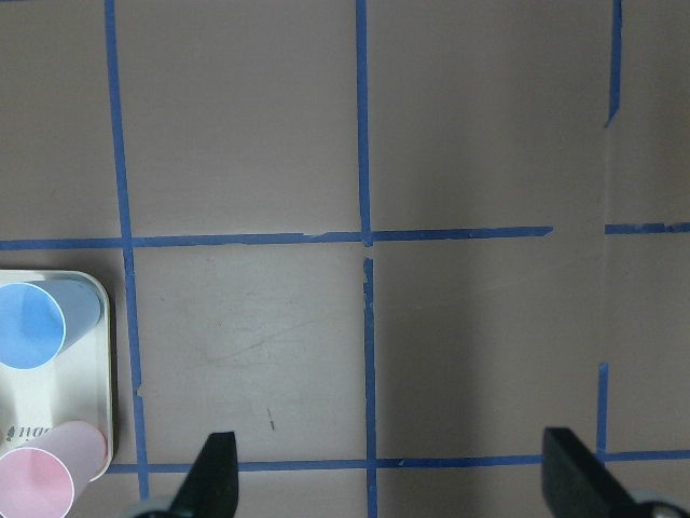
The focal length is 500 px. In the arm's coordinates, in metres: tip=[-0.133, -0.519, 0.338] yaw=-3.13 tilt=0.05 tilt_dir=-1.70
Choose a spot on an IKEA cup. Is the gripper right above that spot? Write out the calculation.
IKEA cup: pixel (46, 315)
Where the gripper would land: (361, 294)
Offset right in the image ~ -0.309 m
Offset up in the image ~ -0.011 m
Image right, in the arm's axes = (cos(yaw), sin(yaw)) = (cos(-3.13), sin(-3.13)) = (-1.000, -0.012)
Image up, in the arm's axes = (-sin(yaw), cos(yaw)) = (0.012, -1.000)
Move = offset right * image right + offset up * image up = -0.309 * (-1.000, -0.012) + (-0.011) * (0.012, -1.000) = (0.309, 0.015) m
Target = tip + move = (-0.133, -0.519) + (0.309, 0.015) = (0.176, -0.504) m
Distance to move = sqrt(0.309**2 + 0.015**2) = 0.309 m
Lined up (within 0.02 m)? 0.309 >= 0.02, so no
